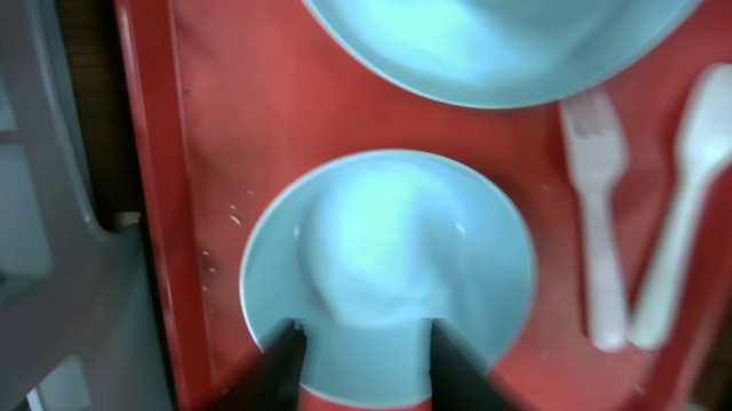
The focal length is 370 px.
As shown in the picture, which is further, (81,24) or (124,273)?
(124,273)

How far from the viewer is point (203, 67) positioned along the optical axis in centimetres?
16.4

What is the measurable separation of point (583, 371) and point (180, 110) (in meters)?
0.273

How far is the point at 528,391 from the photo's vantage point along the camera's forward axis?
233mm

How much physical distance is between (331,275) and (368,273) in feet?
0.067

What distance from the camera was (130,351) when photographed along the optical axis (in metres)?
0.182

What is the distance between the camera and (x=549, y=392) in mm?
234

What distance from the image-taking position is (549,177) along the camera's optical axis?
188mm

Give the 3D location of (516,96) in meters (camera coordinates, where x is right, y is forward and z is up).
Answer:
(0.065, 0.160, 0.048)

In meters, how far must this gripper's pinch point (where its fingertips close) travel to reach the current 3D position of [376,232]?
0.101

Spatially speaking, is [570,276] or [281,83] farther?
[570,276]

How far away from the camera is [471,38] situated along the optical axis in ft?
0.530

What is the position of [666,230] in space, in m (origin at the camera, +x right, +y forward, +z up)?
(0.162, 0.199, -0.012)

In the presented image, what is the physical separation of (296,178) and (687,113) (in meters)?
0.194

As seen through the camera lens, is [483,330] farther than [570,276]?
No

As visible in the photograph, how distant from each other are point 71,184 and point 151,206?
0.105 ft

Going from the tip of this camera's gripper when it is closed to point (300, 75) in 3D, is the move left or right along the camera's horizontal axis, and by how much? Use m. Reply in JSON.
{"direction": "left", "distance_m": 0.029}

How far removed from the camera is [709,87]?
0.573ft

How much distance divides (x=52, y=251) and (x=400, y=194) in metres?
0.145

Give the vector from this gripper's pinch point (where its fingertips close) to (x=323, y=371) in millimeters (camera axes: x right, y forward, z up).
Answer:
(-21, 90, -49)

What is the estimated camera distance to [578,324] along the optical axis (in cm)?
21.8

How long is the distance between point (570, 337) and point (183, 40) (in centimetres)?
25.9

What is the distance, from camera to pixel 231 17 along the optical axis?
0.518ft

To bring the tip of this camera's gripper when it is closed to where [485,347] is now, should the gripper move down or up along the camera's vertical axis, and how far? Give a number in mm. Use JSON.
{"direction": "down", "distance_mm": 35}

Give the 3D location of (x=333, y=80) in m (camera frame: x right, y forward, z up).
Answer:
(-0.015, 0.169, 0.058)
